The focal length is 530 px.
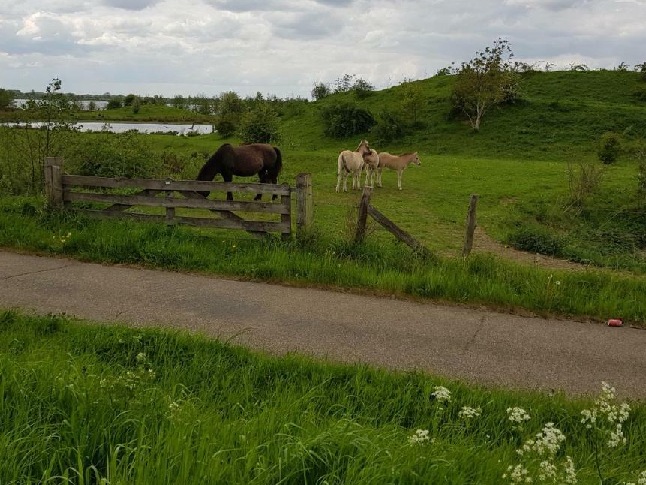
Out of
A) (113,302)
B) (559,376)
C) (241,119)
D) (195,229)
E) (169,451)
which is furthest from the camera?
(241,119)

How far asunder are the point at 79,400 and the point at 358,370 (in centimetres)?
261

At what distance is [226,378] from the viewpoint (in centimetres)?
511

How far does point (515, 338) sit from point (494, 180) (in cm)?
1872

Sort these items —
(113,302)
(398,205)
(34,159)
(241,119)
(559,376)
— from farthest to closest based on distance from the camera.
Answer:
(241,119), (398,205), (34,159), (113,302), (559,376)

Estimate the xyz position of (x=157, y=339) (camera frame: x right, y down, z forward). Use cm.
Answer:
(-181, 106, 599)

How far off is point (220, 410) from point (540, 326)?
468 cm

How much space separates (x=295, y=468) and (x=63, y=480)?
1151 millimetres

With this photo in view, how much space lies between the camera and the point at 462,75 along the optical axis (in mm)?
43171

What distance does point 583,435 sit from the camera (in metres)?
4.00

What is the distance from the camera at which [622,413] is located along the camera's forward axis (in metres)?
2.92

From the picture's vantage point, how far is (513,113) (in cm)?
4337

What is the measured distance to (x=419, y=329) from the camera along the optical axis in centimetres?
696

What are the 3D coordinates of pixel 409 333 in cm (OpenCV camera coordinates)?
(111, 116, 681)

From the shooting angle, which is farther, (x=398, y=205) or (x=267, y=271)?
(x=398, y=205)

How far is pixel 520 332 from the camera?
6.89m

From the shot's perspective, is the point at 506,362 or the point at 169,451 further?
the point at 506,362

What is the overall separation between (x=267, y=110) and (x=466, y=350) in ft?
98.5

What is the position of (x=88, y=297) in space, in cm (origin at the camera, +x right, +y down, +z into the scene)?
(-337, 78, 784)

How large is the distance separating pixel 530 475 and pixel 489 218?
14.9 metres

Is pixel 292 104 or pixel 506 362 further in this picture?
pixel 292 104

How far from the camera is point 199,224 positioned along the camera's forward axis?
10.6 metres

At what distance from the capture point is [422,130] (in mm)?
43378
